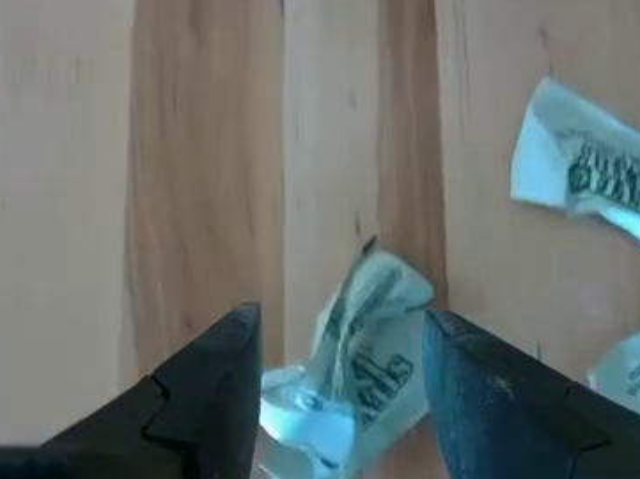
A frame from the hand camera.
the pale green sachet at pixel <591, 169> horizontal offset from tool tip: Right by 6.8cm
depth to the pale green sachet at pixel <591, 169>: 15.2cm
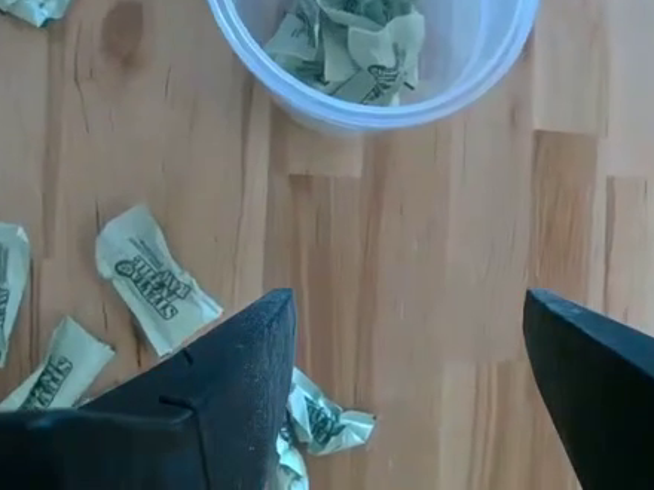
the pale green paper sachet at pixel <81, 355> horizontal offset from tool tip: Left by 13.2cm
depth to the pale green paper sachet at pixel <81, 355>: 20.1cm
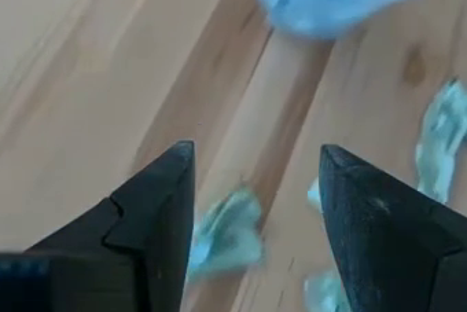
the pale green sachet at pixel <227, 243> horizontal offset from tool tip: Left by 0.8cm
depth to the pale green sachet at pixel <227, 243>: 25.1cm
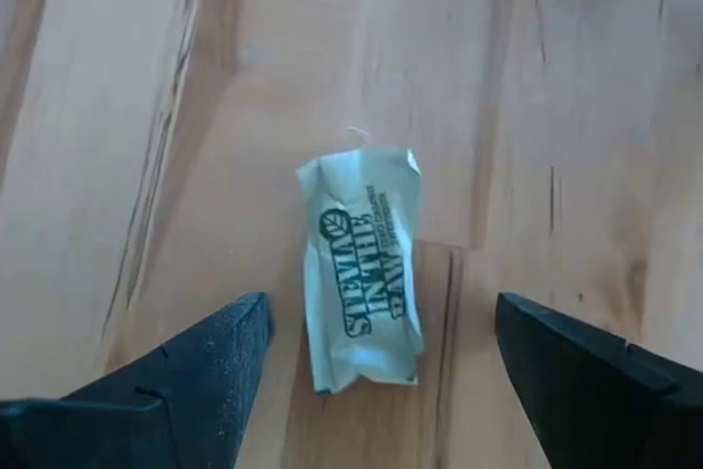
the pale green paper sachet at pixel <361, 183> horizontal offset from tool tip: Left by 0.7cm
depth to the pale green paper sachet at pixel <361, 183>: 11.0cm
